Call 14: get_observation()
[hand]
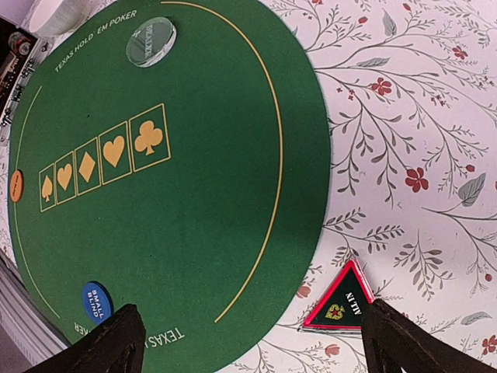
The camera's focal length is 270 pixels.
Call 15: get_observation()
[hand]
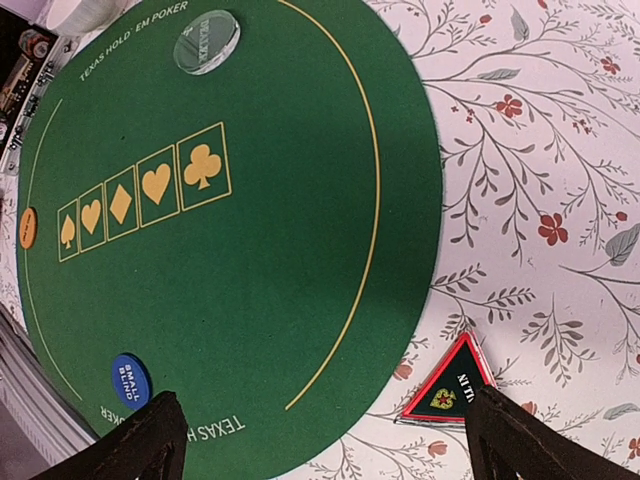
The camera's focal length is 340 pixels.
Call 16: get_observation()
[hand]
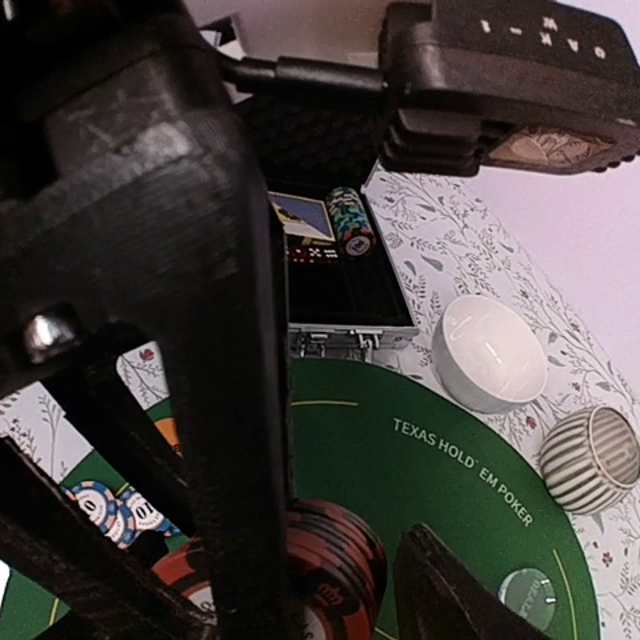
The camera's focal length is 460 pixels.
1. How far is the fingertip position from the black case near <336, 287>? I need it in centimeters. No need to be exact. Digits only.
35
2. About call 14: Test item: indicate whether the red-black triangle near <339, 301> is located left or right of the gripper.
right
